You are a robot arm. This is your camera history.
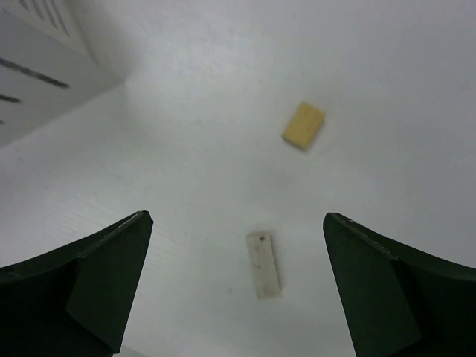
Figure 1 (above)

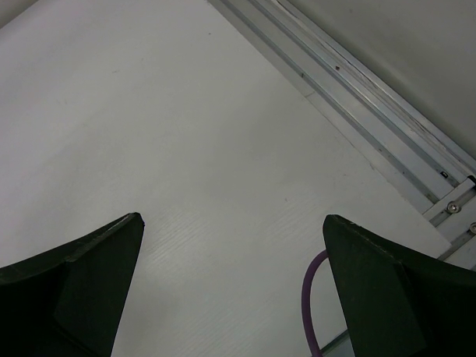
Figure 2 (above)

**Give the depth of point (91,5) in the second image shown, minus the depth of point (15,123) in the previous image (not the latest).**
0.27 m

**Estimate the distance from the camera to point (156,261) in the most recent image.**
about 0.36 m

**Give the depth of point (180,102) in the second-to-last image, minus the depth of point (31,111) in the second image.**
-0.21 m

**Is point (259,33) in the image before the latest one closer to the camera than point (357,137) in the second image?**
yes

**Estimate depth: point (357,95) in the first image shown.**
about 0.24 m

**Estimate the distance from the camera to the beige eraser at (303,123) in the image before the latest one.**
about 0.23 m

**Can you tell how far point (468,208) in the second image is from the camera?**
about 0.33 m

